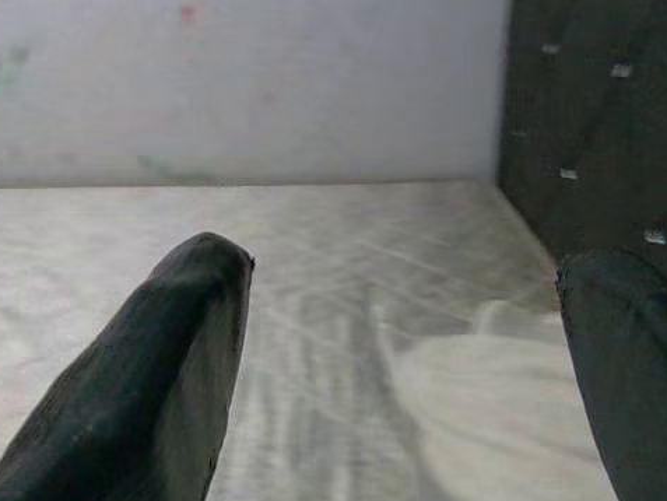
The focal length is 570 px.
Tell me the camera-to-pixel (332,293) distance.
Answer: It's roughly 92.9 cm from the lens.
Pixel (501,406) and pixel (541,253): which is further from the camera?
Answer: Pixel (541,253), I'd say.
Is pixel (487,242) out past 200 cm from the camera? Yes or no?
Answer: No
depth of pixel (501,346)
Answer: 55.1 cm or so.
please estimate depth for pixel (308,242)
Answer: 109.5 cm from the camera.
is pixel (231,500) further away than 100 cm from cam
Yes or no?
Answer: No
